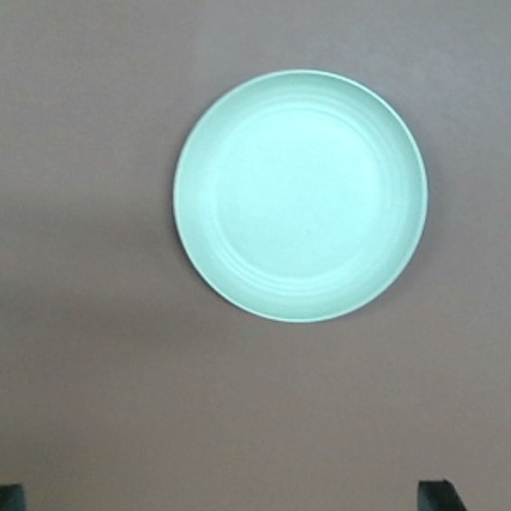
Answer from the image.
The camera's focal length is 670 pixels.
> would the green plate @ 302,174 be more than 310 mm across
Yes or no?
no
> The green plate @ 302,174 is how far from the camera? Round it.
That's 24 in.
